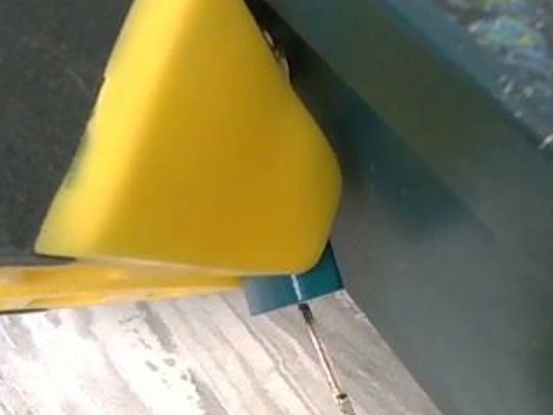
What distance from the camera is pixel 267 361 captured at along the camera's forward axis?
148 millimetres

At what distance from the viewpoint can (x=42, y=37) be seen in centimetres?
5.5

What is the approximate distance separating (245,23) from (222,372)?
9.7 cm

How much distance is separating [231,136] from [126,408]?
98 mm

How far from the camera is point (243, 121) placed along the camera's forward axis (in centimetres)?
7.2

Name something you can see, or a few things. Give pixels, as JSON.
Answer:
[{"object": "key", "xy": [344, 405]}]

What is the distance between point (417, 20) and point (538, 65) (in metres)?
0.012

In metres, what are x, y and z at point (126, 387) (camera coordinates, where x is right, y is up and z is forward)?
(-0.032, -0.039, 0.153)

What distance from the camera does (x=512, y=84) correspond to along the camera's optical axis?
55 millimetres

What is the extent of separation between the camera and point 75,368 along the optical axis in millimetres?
158

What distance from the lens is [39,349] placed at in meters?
0.163

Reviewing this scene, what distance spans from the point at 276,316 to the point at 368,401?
29 mm

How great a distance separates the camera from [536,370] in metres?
0.078

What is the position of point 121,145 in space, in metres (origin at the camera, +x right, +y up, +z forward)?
(-0.013, 0.005, 0.058)

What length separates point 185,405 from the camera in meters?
0.148
